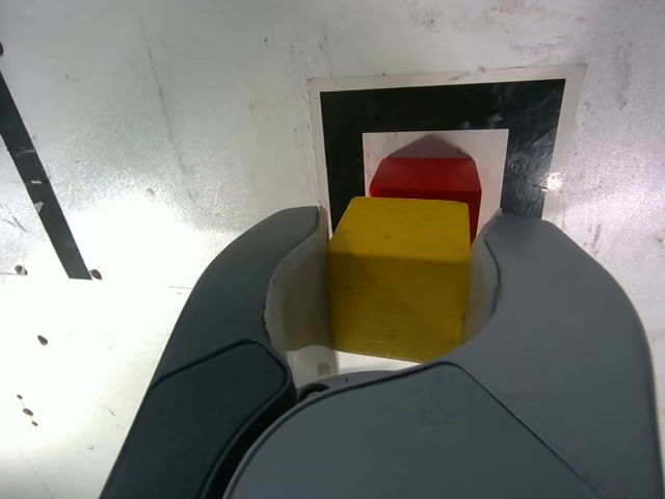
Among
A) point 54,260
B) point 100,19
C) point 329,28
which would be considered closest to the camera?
point 329,28

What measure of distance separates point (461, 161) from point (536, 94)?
3.7cm

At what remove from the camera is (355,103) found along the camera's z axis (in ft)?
0.574

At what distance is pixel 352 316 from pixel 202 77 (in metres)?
0.137

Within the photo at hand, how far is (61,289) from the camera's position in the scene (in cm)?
28.1

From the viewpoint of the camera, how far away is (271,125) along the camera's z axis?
189 millimetres

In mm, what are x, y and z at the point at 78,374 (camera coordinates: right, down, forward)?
(-205, 102, 328)

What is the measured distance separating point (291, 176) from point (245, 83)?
4.6cm

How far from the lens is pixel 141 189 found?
22.4 cm

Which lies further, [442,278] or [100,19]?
[100,19]

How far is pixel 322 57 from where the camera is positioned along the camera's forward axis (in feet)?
0.556

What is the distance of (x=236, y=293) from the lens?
86 mm

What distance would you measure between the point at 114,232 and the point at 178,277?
46mm

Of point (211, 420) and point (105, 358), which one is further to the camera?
point (105, 358)

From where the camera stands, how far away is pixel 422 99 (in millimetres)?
168

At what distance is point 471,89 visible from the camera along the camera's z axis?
0.531ft

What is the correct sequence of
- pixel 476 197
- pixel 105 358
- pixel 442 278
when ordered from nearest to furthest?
pixel 442 278
pixel 476 197
pixel 105 358

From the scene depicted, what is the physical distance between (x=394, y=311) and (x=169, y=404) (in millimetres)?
65

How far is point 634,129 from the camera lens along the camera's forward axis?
6.10 inches

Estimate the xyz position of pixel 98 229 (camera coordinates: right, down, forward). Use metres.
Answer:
(-0.141, -0.013, 0.246)

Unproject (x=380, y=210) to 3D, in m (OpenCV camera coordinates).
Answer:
(0.016, -0.013, 0.129)

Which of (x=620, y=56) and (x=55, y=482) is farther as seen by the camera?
(x=55, y=482)

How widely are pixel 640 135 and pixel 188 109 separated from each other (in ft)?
0.636
